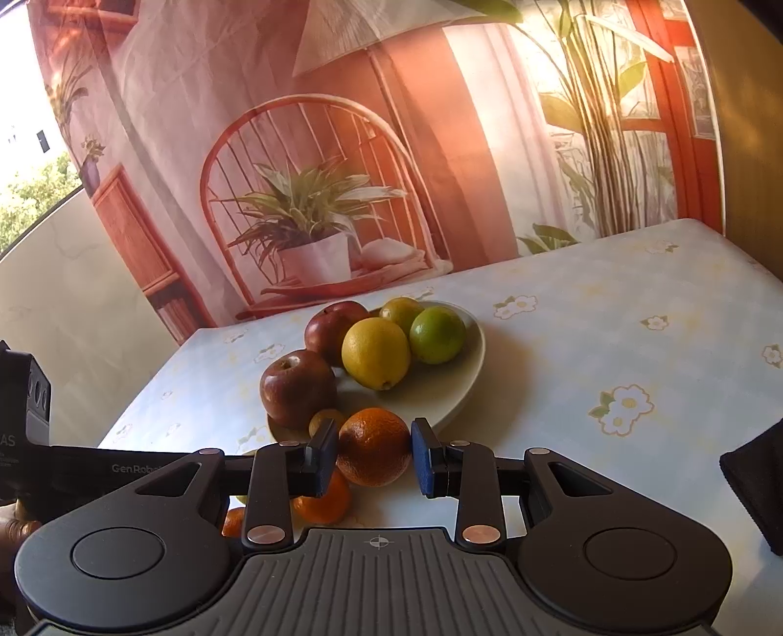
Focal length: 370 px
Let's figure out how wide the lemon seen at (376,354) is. about 0.056 metres
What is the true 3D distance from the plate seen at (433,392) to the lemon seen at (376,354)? about 0.055 metres
